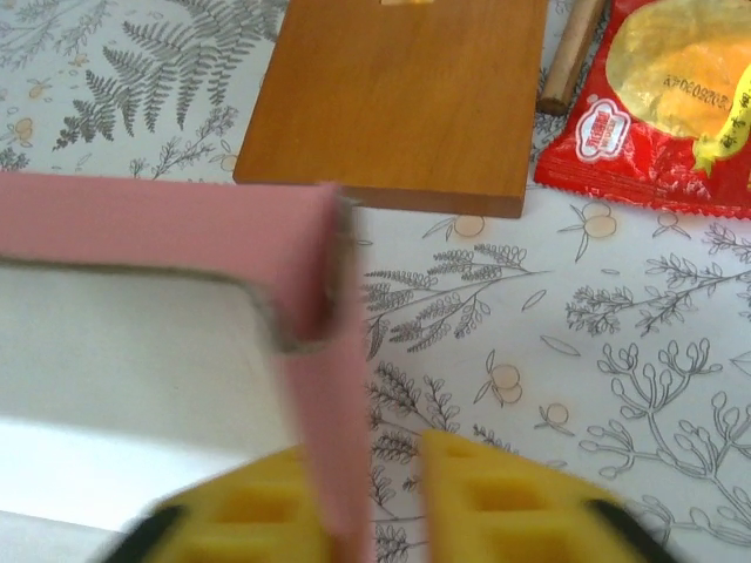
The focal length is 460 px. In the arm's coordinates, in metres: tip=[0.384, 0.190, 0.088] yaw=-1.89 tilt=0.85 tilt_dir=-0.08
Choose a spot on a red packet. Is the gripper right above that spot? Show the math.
Red packet: at (657, 106)
Where the gripper would land: (438, 458)
Gap right in the image ≈ 0.089 m
Gap up in the image ≈ 0.115 m
Image right, in the arm's axes = (cos(yaw), sin(yaw)) = (cos(-1.89), sin(-1.89)) = (-0.314, -0.949)
Image up, in the arm's axes = (-sin(yaw), cos(yaw)) = (0.949, -0.314)
Move = gap right · image right + gap up · image up = 0.089 · (-0.314, -0.949) + 0.115 · (0.949, -0.314) = (0.081, -0.121) m
Target = tip + move = (0.384, 0.190) + (0.081, -0.121) = (0.465, 0.069) m
Length of the move = √(0.081² + (-0.121)²) = 0.146 m
Lined up (within 0.02 m)? 0.146 ≥ 0.02, so no
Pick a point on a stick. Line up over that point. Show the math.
Stick: at (572, 53)
Where the gripper would land: (438, 458)
Gap right in the image ≈ 0.066 m
Gap up in the image ≈ 0.148 m
Image right, in the arm's axes = (cos(yaw), sin(yaw)) = (cos(-1.89), sin(-1.89)) = (-0.314, -0.949)
Image up, in the arm's axes = (-sin(yaw), cos(yaw)) = (0.949, -0.314)
Move = gap right · image right + gap up · image up = 0.066 · (-0.314, -0.949) + 0.148 · (0.949, -0.314) = (0.120, -0.109) m
Target = tip + move = (0.384, 0.190) + (0.120, -0.109) = (0.504, 0.081) m
Length of the move = √(0.120² + (-0.109)²) = 0.162 m
Already lined up (within 0.02 m)? 0.162 ≥ 0.02, so no
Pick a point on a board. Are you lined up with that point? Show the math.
Board: at (399, 95)
Where the gripper would land: (438, 458)
Gap right in the image ≈ -0.004 m
Gap up in the image ≈ 0.139 m
Image right, in the arm's axes = (cos(yaw), sin(yaw)) = (cos(-1.89), sin(-1.89)) = (-0.314, -0.949)
Image up, in the arm's axes = (-sin(yaw), cos(yaw)) = (0.949, -0.314)
Move = gap right · image right + gap up · image up = -0.004 · (-0.314, -0.949) + 0.139 · (0.949, -0.314) = (0.133, -0.040) m
Target = tip + move = (0.384, 0.190) + (0.133, -0.040) = (0.517, 0.150) m
Length of the move = √(0.133² + (-0.040)²) = 0.139 m
Lined up (within 0.02 m)? 0.139 ≥ 0.02, so no
